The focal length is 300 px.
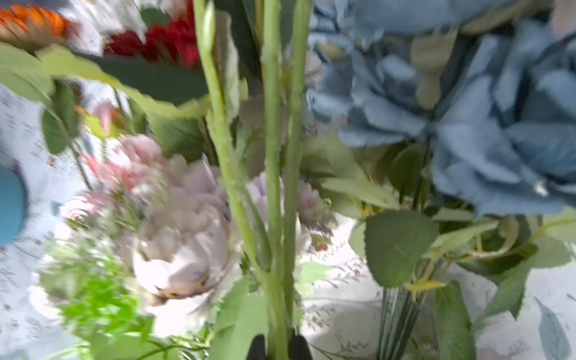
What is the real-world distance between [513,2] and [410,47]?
0.035 metres

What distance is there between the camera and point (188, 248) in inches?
5.12

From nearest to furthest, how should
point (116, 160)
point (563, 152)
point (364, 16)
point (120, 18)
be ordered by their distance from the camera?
point (563, 152) → point (364, 16) → point (120, 18) → point (116, 160)

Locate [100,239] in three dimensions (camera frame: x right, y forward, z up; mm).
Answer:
(-89, 138, -26)

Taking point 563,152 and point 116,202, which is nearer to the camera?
point 563,152

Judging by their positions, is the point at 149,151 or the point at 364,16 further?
the point at 149,151

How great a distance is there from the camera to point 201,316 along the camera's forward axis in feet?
0.435

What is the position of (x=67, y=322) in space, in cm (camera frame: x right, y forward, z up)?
(-10.4, 13.6, -6.3)

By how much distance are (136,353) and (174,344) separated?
0.71 inches

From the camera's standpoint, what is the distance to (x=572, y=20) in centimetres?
9.2

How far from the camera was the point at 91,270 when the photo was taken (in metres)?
0.133

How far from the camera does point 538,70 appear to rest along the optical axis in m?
0.098

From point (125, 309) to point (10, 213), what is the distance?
1.116ft

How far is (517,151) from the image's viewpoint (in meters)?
0.103

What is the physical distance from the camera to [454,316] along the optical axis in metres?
0.134

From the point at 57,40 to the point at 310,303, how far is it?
0.367 metres

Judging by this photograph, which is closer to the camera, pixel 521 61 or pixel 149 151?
pixel 521 61

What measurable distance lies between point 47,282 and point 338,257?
0.177 meters

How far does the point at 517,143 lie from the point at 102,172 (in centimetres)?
26.4

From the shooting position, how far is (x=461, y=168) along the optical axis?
0.108 m

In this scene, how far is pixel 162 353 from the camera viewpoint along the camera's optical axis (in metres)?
0.148

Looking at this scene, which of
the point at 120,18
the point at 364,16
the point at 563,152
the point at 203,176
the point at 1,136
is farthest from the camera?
the point at 1,136

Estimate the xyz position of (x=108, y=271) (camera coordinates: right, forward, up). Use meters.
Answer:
(-0.081, 0.131, -0.039)
